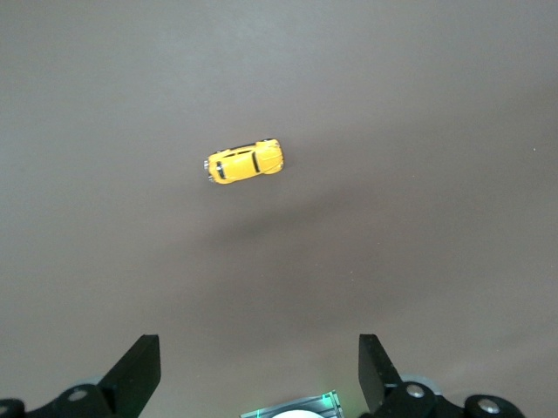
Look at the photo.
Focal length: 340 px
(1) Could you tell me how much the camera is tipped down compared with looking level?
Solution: 71 degrees.
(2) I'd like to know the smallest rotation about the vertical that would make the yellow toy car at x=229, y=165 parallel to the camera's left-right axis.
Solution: 14 degrees.
